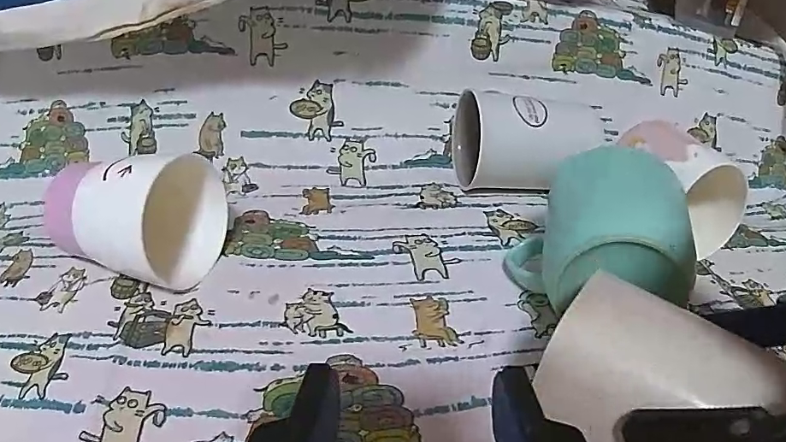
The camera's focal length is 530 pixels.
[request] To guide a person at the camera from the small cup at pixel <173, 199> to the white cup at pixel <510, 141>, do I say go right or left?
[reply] Right
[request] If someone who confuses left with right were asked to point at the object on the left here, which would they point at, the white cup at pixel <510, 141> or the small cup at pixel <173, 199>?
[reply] The white cup
